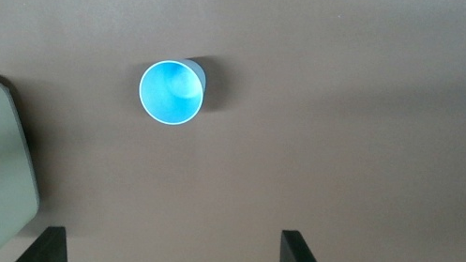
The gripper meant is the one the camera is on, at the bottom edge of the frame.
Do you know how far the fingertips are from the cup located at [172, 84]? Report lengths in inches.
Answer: 14.1 inches
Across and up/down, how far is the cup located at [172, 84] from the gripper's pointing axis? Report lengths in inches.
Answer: left by 1.0 inches / up by 2.7 inches
